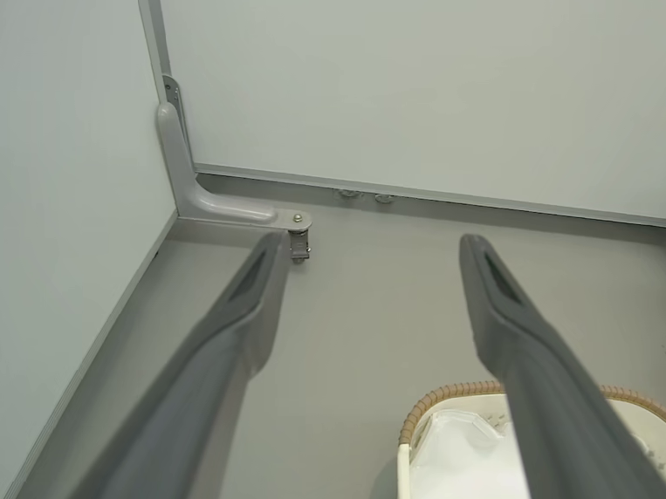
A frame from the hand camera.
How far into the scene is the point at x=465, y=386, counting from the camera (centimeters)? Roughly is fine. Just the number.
41
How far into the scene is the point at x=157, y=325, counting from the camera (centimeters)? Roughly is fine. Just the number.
63
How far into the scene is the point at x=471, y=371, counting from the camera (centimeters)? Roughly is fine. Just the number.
60
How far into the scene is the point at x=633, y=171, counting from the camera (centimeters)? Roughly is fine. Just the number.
70
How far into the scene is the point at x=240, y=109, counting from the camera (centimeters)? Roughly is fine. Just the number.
69
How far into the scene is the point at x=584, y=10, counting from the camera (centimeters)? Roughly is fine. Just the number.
54
